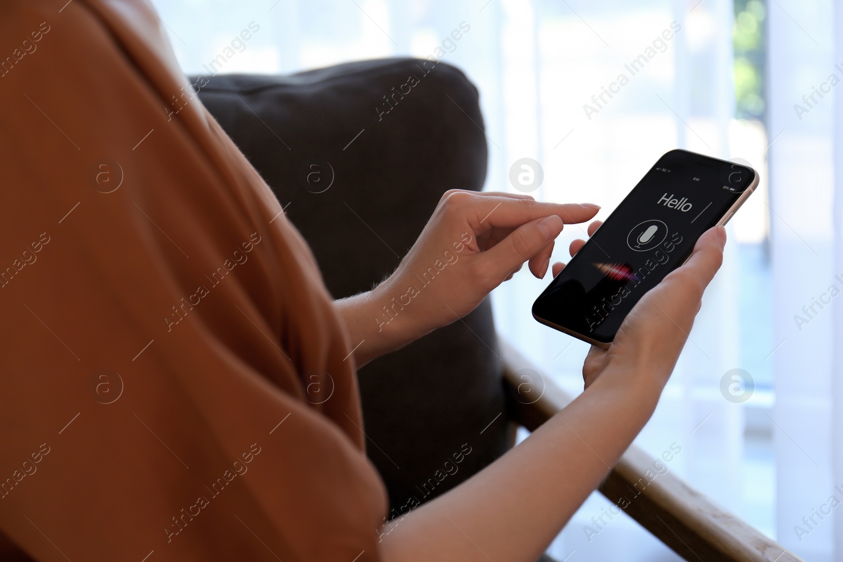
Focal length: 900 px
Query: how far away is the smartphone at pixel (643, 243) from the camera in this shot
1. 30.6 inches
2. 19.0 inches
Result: 2
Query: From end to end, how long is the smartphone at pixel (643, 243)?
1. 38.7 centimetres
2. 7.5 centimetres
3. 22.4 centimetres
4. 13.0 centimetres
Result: 4
